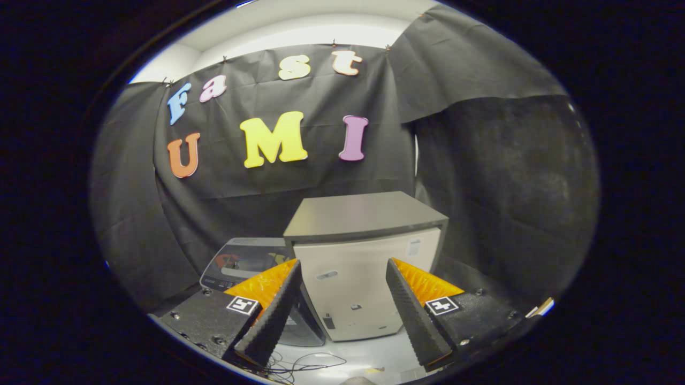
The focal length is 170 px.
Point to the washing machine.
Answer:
(243,265)

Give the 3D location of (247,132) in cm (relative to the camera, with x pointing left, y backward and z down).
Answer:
(26.5, -37.3, -18.9)

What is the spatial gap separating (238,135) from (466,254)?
0.910 m

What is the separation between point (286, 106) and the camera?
0.375 metres

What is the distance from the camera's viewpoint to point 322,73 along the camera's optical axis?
1.176 ft

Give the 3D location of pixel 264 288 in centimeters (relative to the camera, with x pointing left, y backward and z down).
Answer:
(5.6, -9.0, 7.3)

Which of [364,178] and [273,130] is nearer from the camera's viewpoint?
[273,130]

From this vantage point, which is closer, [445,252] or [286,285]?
[286,285]

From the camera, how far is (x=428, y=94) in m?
0.427

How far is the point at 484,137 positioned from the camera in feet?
1.301

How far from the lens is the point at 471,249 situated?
511 millimetres

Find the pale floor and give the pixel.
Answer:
[368, 349]

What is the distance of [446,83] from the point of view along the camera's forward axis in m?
0.403

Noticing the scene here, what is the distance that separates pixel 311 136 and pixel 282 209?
0.805 feet

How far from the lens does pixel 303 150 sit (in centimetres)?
42.4

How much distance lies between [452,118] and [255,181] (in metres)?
0.665

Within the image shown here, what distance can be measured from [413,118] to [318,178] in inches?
14.00

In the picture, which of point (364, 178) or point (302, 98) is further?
point (364, 178)

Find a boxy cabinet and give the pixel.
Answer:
[364,267]

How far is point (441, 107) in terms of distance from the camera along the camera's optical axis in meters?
0.440
